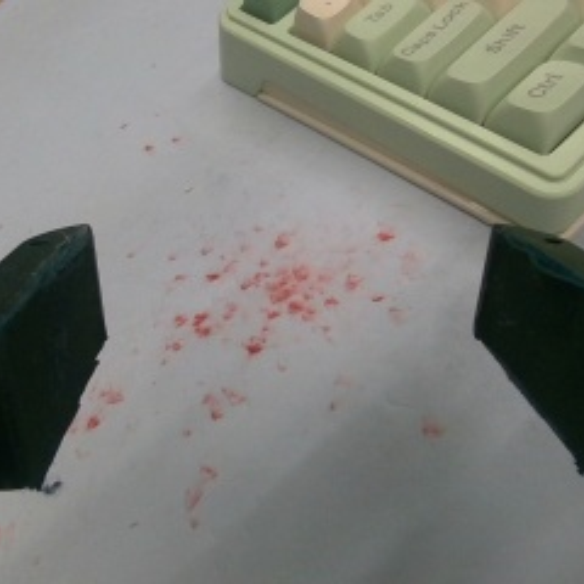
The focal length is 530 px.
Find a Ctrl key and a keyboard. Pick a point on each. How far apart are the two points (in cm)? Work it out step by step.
Ctrl key: pixel (558, 93), depth ≈ 12.5 cm
Keyboard: pixel (514, 100), depth ≈ 12.8 cm
Difference in the image plane ≈ 0.9 cm
Depth difference = 12.8 - 12.5 = 0.3 cm
Straight-line distance = sqrt(difference in the image plane^2 + depth difference^2) = sqrt(0.9^2 + 0.3^2) = 0.9 cm
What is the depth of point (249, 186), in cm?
18.5
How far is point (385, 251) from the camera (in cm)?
15.3
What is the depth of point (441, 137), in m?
0.139
